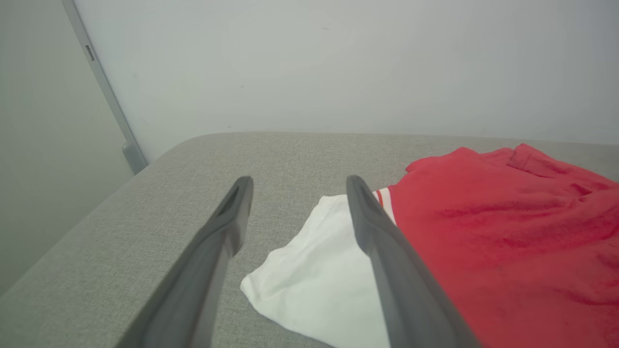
Operator: Can you tell if pixel <185, 24> is closer to the camera than pixel <442, 198>?
Robot: no
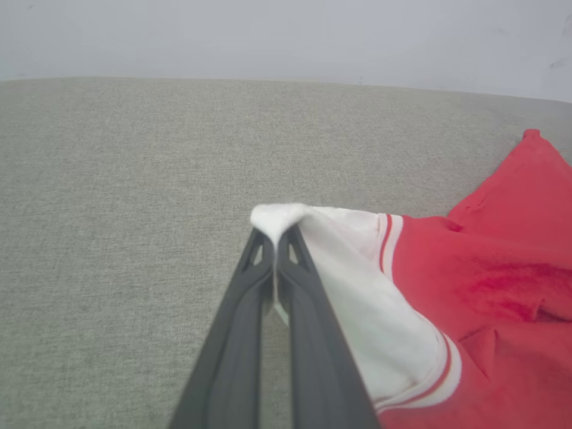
Operator: Can you tell if pixel <494, 208> is closer to the camera than pixel <385, 233>?
Robot: no
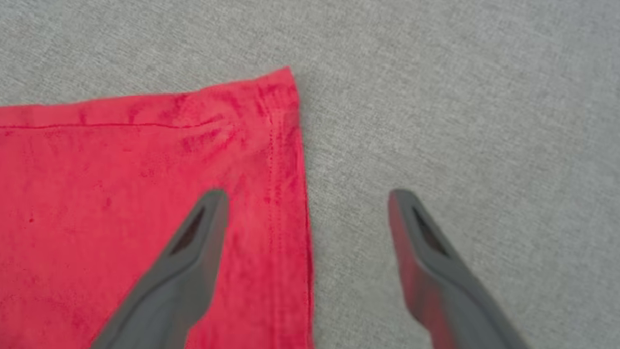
Operator: Can you tell if pixel <122, 137> is closer to the camera than pixel <437, 325>?
Robot: no
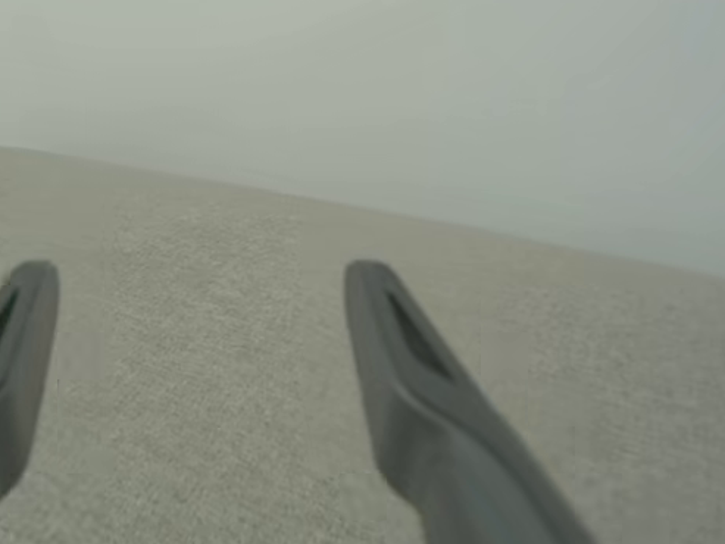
Operator: Can you tell if pixel <18, 36> is closer to the camera than pixel <556, 78>?
Robot: no
